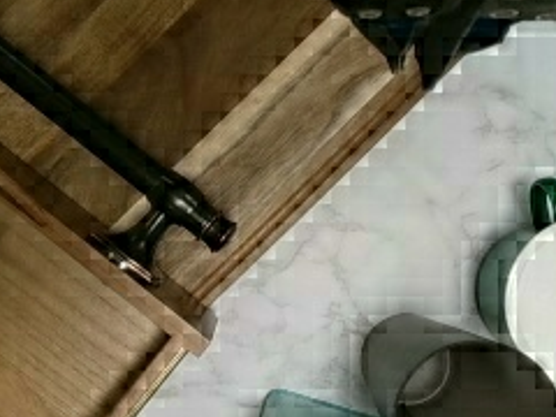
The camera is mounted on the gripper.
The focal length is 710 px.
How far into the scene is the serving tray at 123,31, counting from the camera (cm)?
about 51.4 centimeters
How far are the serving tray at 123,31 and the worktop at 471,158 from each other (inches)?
about 10.7 inches
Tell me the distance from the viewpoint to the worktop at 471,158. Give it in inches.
about 21.0 inches
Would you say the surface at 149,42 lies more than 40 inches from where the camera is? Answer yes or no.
no
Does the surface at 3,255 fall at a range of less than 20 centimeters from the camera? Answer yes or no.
no
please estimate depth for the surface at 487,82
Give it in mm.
about 534 millimeters
